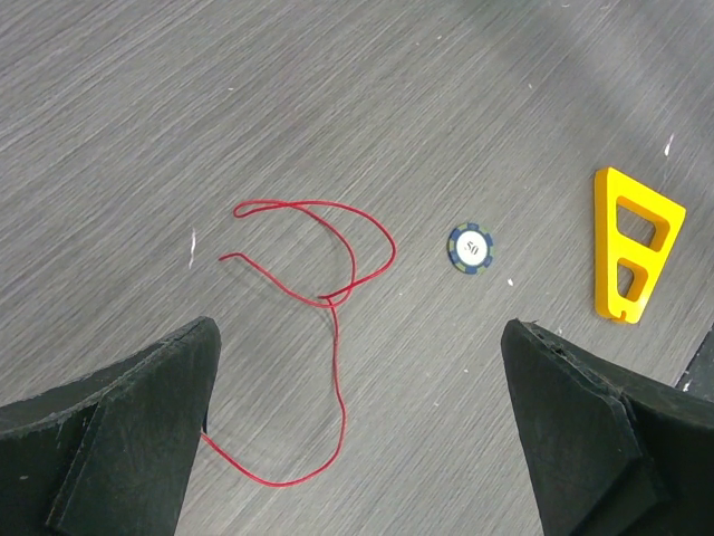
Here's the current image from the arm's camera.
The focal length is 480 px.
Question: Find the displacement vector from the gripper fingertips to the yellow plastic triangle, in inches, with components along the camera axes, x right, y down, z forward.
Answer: [8.4, -3.4, 10.6]

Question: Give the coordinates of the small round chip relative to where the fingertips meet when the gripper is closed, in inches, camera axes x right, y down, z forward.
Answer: [3.0, -1.5, 9.0]

